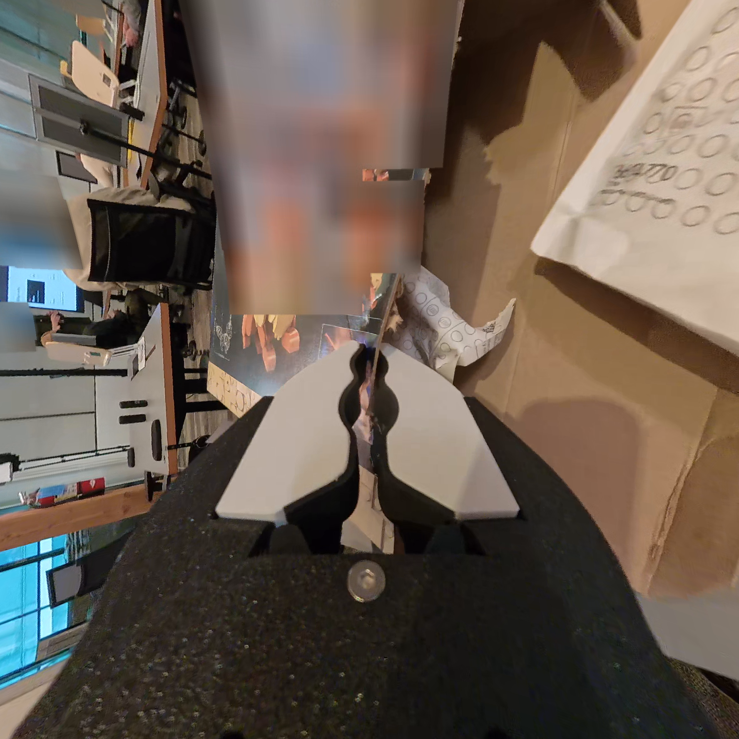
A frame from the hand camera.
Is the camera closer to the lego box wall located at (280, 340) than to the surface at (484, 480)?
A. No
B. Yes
A

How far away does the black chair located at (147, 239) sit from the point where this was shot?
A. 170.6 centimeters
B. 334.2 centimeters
A

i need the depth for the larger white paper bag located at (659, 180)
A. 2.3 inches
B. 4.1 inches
B

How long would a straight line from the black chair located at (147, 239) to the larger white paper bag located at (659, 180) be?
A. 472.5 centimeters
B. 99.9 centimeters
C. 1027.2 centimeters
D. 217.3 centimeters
D

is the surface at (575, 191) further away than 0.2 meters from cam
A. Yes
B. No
B

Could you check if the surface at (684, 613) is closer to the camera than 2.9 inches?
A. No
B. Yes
A

